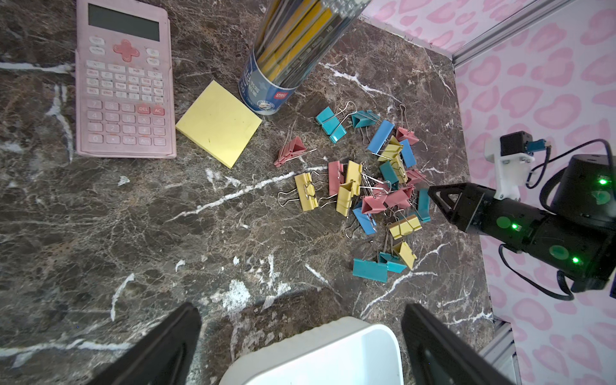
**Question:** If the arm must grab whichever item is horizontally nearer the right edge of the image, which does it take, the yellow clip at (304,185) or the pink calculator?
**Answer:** the yellow clip

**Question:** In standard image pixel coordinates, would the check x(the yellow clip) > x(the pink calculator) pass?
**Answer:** yes

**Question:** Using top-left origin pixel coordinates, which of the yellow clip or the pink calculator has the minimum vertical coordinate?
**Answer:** the pink calculator

